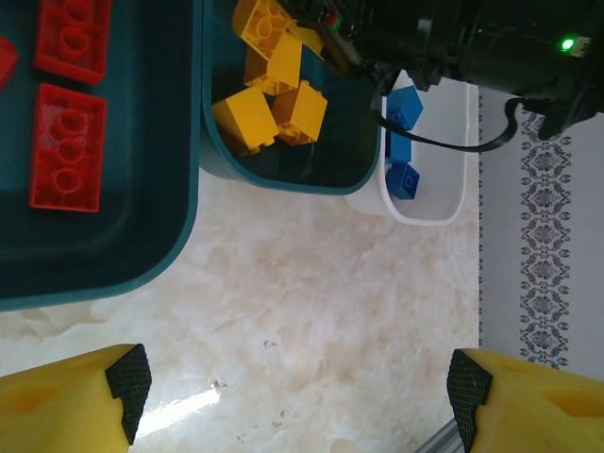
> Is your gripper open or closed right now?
Wide open
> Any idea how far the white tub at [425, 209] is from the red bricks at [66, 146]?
0.333 m
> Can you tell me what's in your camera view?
I see toy bricks sorted by colour into containers, with red and yellow-orange ones in dark teal bins and blue ones in a white tub, on a marbled surface with another dark device reaching in from the top and my yellow gripper fingers at the bottom.
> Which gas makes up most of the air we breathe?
Nitrogen
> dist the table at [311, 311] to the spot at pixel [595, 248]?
0.487 m
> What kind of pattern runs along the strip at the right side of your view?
It's a repeating ornamental pattern of dark, lace-like motifs on a pale background.
